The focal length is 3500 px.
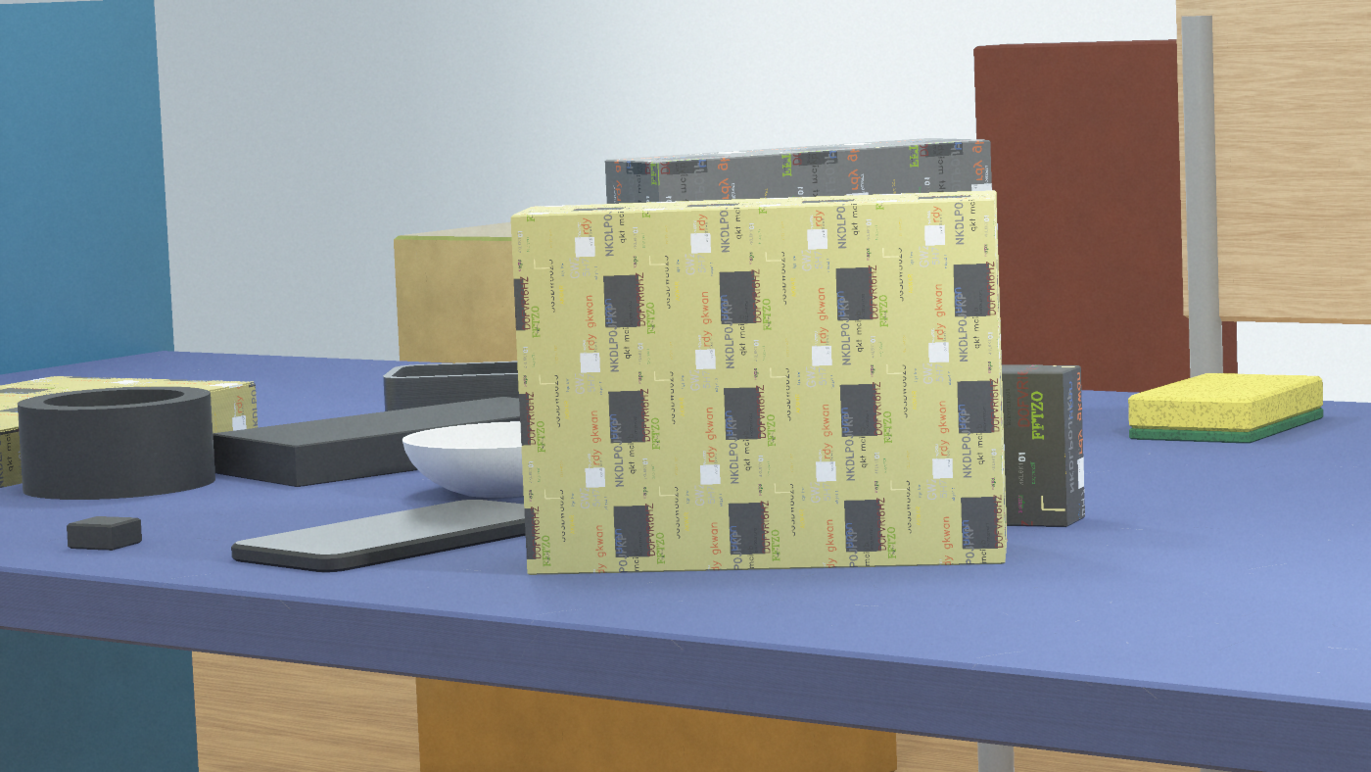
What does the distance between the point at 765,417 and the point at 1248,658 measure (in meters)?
0.304

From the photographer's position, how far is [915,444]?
1.529m

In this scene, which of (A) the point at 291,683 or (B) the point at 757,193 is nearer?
(B) the point at 757,193

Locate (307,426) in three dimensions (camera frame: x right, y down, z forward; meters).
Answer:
(-0.210, 0.023, 1.947)

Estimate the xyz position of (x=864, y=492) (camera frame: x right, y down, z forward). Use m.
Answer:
(0.078, 0.047, 1.534)

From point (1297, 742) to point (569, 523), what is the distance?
420 mm

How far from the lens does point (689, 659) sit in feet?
4.572

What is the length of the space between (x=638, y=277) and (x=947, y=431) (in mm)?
151

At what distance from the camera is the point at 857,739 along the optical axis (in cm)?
376.6

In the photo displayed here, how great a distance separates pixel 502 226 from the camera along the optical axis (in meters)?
3.918

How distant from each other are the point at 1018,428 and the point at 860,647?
0.979 ft

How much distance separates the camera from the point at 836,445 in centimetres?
153.3

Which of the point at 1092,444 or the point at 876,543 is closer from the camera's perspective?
the point at 876,543

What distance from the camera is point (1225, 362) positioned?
478.4cm

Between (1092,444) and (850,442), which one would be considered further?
(1092,444)

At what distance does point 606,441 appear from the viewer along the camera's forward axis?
154.3 cm

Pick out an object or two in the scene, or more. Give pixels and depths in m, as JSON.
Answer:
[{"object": "phone", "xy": [386, 537], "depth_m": 1.627}, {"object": "block", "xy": [104, 533], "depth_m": 1.675}]

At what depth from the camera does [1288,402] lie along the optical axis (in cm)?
192.8
